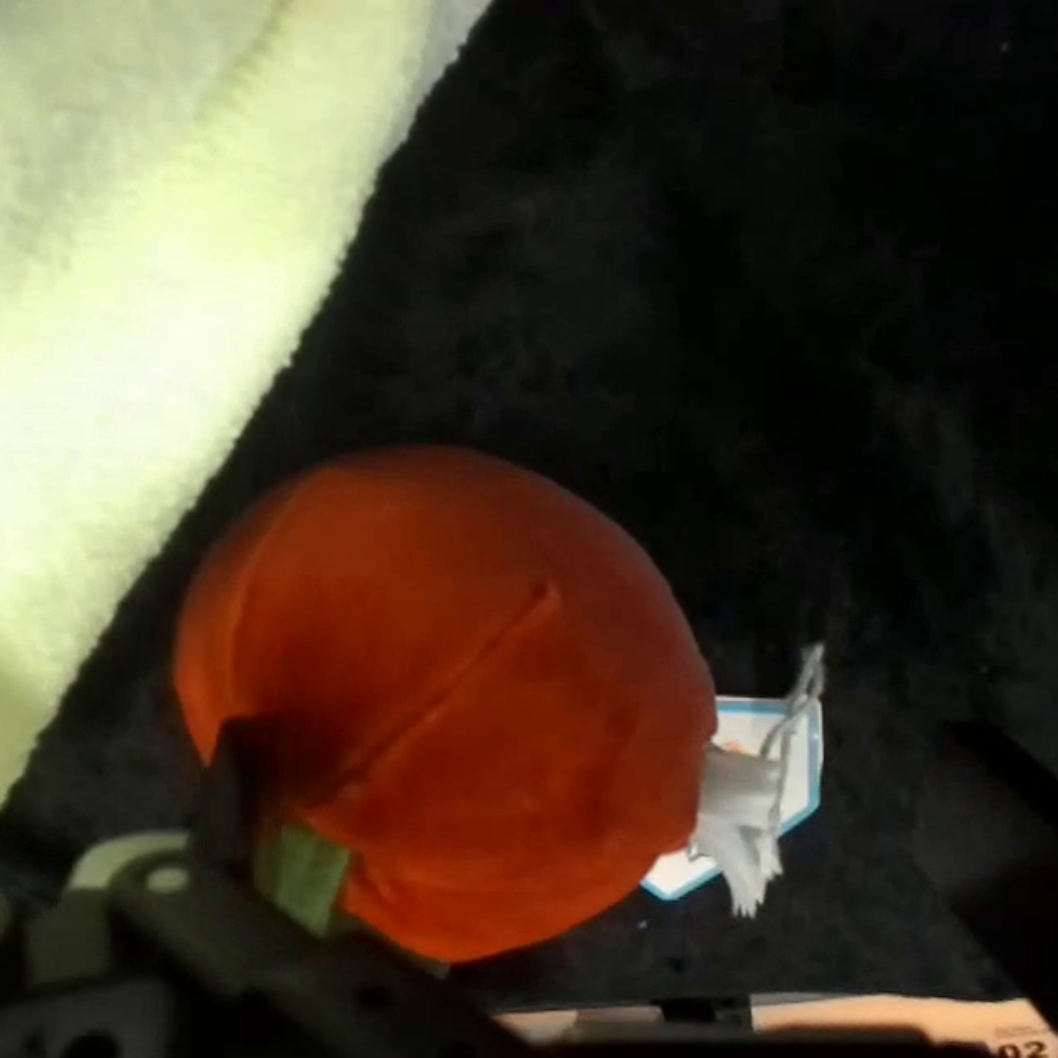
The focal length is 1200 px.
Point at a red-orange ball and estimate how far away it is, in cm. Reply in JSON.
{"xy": [456, 688], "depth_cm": 15.5}
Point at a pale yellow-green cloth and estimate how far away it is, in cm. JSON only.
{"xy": [112, 361], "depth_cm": 13.2}
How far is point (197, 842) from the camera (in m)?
0.126
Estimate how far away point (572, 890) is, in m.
0.163
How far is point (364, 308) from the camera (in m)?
0.198
